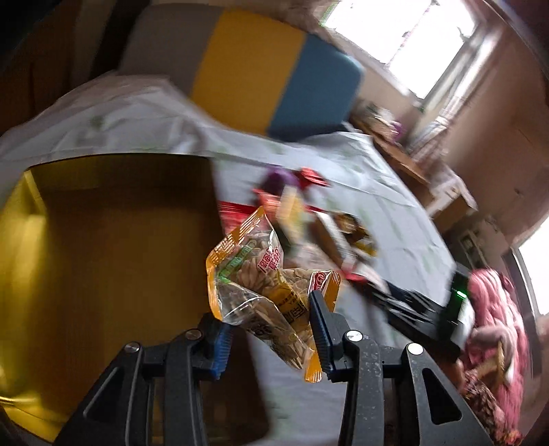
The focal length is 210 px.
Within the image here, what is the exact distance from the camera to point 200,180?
0.243 m

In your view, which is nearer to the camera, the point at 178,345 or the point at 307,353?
the point at 178,345

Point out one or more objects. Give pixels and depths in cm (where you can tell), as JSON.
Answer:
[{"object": "open gold-lined box", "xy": [103, 240], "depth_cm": 17.1}, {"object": "orange-edged clear snack bag", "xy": [261, 281]}]

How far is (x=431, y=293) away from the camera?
37.9cm

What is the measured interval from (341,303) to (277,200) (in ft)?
0.546

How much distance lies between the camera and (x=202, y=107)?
0.728 metres

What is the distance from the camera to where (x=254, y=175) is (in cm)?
33.0

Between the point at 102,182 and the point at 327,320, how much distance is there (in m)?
0.286

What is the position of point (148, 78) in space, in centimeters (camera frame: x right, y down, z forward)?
(-43.6, -56.7, 47.8)

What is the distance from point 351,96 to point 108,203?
1.090 m

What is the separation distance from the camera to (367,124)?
105.7 cm

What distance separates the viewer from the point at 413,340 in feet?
0.611

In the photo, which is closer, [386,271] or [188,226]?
[188,226]

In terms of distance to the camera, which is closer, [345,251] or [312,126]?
[345,251]

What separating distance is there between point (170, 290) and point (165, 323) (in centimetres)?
3.3

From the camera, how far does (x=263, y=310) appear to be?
3.78 inches

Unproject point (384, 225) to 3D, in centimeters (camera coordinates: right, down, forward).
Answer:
(26.0, -3.1, 43.8)

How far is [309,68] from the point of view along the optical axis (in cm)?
68.8
